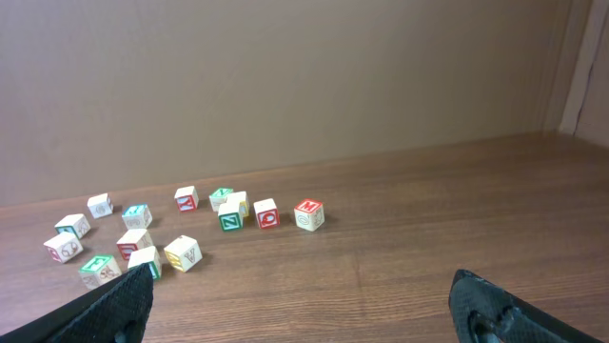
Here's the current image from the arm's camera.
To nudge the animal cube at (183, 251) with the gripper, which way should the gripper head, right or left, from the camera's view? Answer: left
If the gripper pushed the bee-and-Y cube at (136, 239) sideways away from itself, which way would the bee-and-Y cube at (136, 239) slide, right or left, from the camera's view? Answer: left
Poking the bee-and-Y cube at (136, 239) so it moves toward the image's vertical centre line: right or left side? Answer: left
